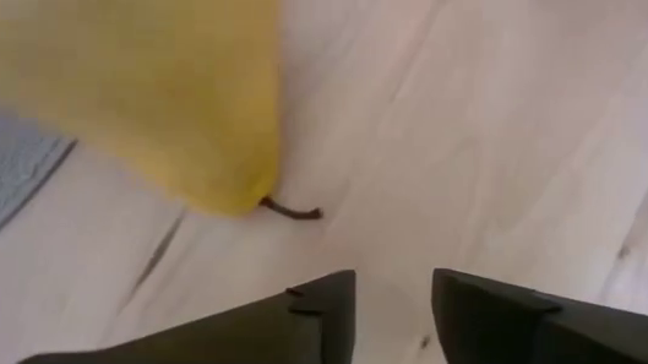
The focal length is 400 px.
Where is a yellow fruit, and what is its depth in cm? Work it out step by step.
Position in the image: (146, 74)
Edge pixels: (15, 107), (277, 107)
Apparent span = 277 − 15 = 262 px
Real span ≈ 8.0 cm
Distance = focal length × real span / apparent span = 400 × 8.0 / 262 = 12.2 cm
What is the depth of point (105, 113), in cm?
12.4
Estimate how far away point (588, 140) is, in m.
0.154
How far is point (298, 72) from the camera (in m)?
0.136
